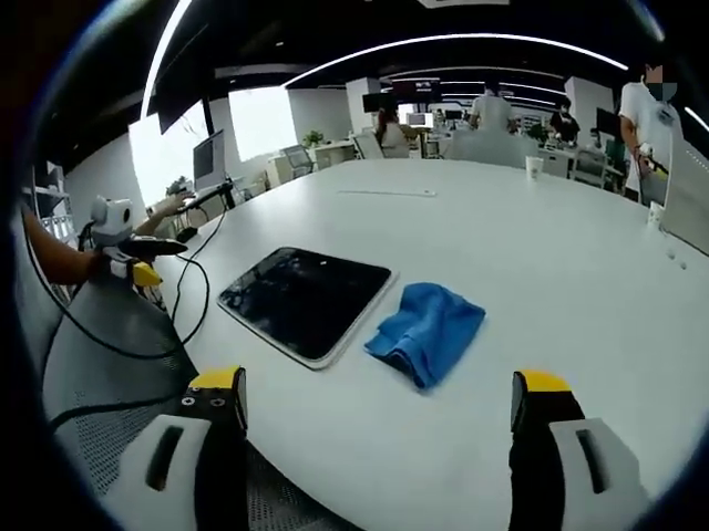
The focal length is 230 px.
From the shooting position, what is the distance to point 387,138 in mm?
1992

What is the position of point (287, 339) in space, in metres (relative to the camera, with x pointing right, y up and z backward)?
(-0.084, -0.074, -0.227)

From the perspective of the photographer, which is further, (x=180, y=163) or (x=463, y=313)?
(x=180, y=163)

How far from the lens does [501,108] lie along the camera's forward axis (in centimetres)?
161.9

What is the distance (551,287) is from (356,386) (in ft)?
0.86

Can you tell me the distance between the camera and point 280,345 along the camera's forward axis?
22.0 centimetres

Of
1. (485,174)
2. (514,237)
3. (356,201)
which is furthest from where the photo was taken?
(485,174)

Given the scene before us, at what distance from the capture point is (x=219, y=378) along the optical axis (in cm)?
8.5

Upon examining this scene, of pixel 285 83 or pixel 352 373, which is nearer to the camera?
pixel 352 373

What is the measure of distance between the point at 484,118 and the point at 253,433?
266.0 cm

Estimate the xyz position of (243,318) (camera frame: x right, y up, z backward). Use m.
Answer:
(-0.158, -0.063, -0.262)

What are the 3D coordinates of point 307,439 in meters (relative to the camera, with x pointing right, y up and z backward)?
(-0.047, -0.133, -0.140)

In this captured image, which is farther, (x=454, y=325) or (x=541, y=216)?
(x=541, y=216)

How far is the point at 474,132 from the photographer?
3.038 ft

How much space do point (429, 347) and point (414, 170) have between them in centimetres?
81.4

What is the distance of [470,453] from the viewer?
114mm

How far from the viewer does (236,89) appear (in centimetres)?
326.0

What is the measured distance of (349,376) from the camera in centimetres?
18.8

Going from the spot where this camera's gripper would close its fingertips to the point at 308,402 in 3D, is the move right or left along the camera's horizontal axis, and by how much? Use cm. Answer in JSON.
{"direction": "left", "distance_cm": 6.1}

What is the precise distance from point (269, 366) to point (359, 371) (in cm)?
9.1

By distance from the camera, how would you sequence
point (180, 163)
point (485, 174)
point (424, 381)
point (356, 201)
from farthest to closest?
point (180, 163) > point (485, 174) > point (356, 201) > point (424, 381)

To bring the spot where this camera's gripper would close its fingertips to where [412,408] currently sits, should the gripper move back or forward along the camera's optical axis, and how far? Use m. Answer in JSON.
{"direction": "forward", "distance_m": 0.027}

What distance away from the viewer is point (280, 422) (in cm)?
15.3

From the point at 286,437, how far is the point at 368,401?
0.07 metres

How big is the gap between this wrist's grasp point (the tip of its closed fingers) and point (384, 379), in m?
0.07

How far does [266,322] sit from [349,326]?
4.04 inches

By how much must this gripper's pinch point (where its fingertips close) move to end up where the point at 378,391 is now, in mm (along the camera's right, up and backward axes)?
(-3, -46, -45)
